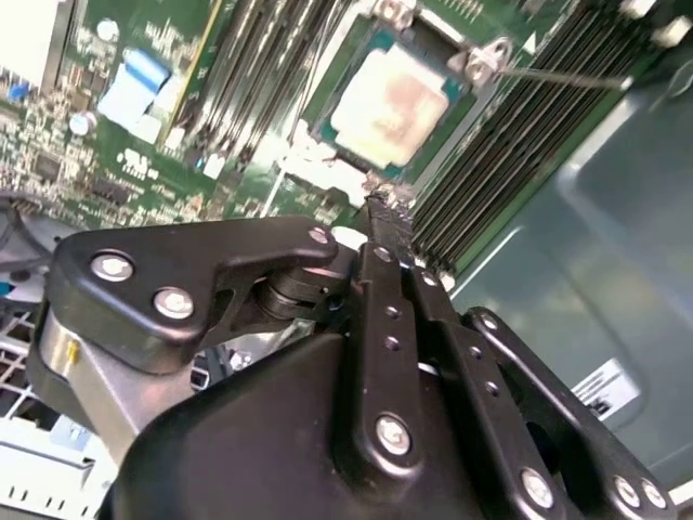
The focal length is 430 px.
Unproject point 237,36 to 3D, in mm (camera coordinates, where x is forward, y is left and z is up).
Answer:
(180, 45, 94)

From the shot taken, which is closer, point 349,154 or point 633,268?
point 633,268

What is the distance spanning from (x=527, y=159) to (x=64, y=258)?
20.4cm

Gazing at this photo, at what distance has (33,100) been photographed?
197mm

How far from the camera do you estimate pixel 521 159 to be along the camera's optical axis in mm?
212

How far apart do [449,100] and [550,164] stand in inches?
2.56

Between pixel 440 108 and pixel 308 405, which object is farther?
pixel 440 108

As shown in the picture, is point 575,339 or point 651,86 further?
point 651,86

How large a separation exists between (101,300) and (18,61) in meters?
0.179

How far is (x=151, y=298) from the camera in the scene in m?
0.068

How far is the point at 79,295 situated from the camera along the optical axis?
0.064 metres

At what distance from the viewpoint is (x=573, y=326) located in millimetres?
170

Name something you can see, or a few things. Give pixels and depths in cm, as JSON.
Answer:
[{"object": "cpu", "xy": [390, 103], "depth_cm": 19.2}]

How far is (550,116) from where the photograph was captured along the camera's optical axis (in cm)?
20.1

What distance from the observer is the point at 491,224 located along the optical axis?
233 millimetres

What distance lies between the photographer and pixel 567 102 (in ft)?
0.647

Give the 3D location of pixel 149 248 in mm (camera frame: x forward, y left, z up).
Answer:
(78, 36, 2)

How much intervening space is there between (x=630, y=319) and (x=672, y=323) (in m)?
0.014
